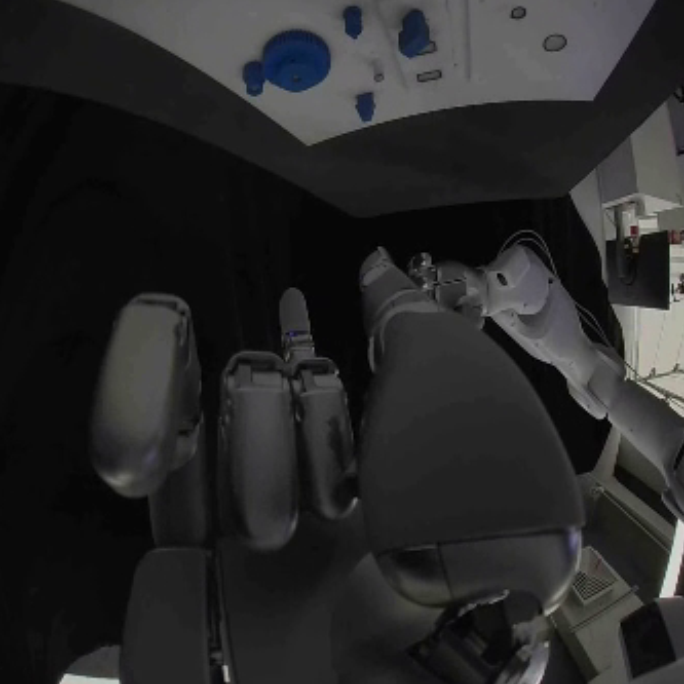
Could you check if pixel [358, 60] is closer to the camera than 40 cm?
yes
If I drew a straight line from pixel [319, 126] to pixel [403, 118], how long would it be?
Just about 11.1 cm.
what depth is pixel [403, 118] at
That's 30.9 cm.
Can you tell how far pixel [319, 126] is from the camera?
I'd say 32.2 cm.
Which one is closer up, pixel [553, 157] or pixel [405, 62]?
Pretty sure it's pixel [405, 62].
